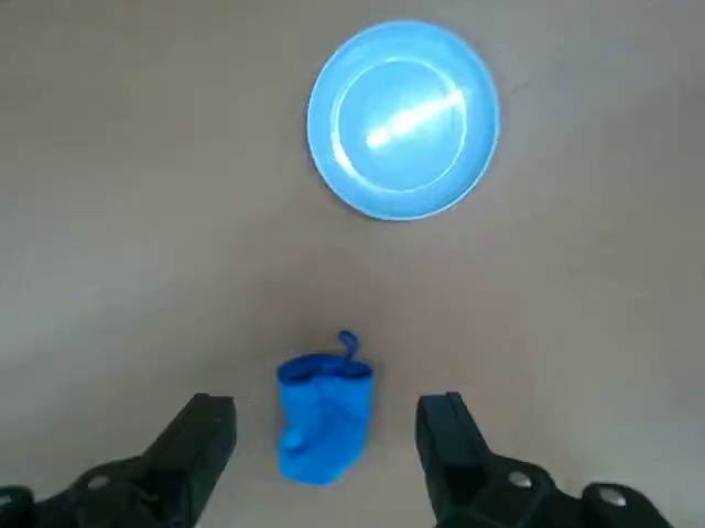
Determine the length of the cloth at pixel 323,416.
My estimate is 16.7 cm.
narrower than 6 cm, the cloth at pixel 323,416? Answer yes or no.
no
how far between the cloth at pixel 323,416 and the plate at pixel 401,120
roughly 34.4 cm
